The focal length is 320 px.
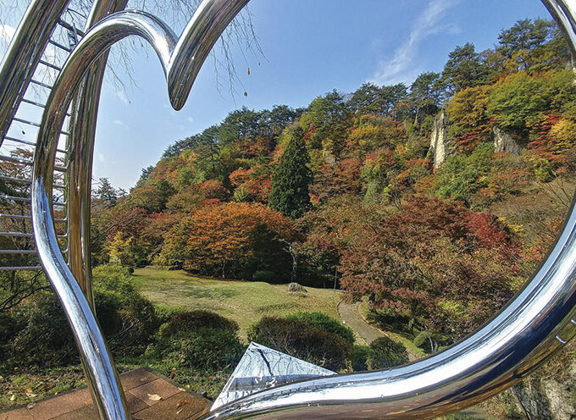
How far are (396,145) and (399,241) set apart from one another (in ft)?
33.7

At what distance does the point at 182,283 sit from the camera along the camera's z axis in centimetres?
1012

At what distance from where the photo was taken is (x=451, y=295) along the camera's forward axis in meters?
5.20

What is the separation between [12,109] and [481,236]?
7118 mm

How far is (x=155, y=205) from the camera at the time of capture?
1511cm

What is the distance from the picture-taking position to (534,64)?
38.5ft

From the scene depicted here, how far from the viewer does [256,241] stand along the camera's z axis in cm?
1154

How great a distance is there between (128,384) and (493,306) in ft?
15.5

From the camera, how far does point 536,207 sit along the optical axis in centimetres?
609

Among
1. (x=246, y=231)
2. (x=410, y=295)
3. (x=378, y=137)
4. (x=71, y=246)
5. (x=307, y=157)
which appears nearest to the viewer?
(x=71, y=246)

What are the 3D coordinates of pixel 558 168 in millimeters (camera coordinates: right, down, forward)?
(6834, -1059, 8094)

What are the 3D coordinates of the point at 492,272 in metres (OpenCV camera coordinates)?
(3.04, 0.93, 4.77)

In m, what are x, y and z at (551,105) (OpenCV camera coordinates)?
(8.40, -3.33, 10.20)

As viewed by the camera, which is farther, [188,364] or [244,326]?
[244,326]

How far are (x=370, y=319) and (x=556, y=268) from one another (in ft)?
25.7

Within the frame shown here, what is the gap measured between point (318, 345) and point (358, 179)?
417 inches

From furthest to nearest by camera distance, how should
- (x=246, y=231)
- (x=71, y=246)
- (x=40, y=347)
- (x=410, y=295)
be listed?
(x=246, y=231) > (x=410, y=295) > (x=40, y=347) > (x=71, y=246)

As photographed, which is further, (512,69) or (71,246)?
(512,69)

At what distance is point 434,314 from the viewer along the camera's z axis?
550 centimetres

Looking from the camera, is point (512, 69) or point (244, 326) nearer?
point (244, 326)

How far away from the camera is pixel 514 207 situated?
270 inches

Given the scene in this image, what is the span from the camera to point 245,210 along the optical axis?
11367 millimetres

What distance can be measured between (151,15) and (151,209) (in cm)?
1560
